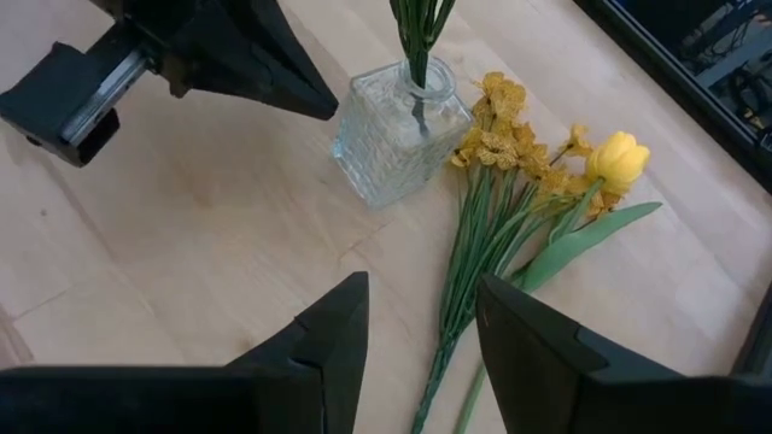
[request] Would a person facing the camera need to reach to their right to get the leaf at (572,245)?
A) yes
B) no
[reply] B) no
[request] Which gripper side, right or left, should face away from the leaf for a sideways push, as the camera sees it?
A) left
B) right
[reply] A) left
